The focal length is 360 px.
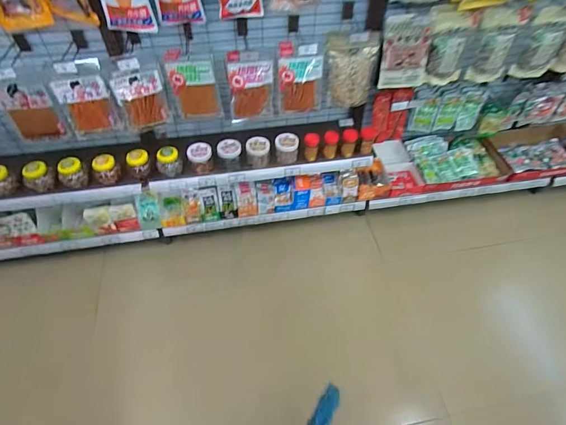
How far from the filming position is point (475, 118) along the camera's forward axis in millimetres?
1598

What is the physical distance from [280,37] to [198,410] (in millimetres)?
1354

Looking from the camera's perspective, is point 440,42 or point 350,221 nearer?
point 440,42

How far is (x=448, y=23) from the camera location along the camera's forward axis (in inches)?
47.81

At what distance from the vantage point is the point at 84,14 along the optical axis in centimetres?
106.4

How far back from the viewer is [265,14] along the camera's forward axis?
118.0 cm

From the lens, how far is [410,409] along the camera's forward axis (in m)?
1.195

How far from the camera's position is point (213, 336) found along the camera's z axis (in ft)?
4.571

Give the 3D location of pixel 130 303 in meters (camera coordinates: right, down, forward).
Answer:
(-0.642, 0.381, 1.528)

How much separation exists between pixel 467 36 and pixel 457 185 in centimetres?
63.8

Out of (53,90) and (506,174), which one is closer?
(53,90)

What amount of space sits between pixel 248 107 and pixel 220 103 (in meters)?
0.106

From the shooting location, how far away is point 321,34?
133.3cm

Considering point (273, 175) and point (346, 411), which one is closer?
point (346, 411)

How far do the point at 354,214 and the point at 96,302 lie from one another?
3.781 ft

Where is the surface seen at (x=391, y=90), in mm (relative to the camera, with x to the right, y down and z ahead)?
(433, -484, 1448)

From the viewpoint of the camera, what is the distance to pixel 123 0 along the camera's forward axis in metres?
1.040

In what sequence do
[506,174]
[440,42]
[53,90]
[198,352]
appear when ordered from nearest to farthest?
[53,90] → [440,42] → [198,352] → [506,174]

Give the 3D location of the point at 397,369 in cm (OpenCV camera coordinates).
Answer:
(39.4, 53.9, 124.7)

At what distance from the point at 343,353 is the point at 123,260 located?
3.128 ft

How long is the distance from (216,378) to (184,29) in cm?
121.2

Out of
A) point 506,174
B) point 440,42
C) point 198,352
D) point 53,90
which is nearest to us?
point 53,90

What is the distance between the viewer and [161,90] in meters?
1.209
